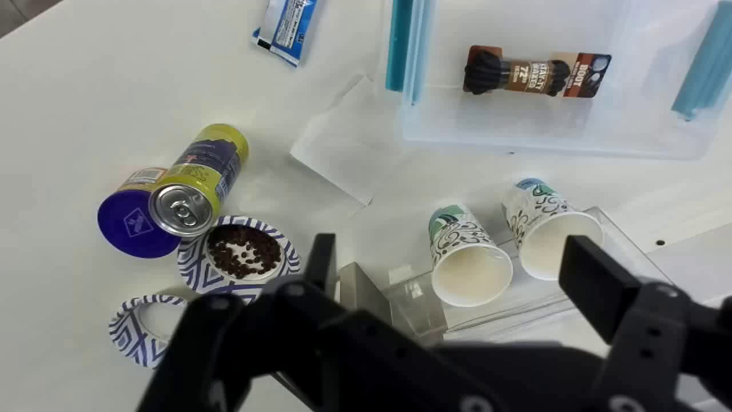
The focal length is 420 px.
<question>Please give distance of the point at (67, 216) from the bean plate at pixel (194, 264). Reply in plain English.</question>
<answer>Approximately 163 millimeters.</answer>
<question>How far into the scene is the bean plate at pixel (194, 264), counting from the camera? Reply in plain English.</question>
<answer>540 millimeters, roughly.</answer>
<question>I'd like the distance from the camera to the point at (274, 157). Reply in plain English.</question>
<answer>The camera is 494 millimeters from the point at (274, 157).</answer>
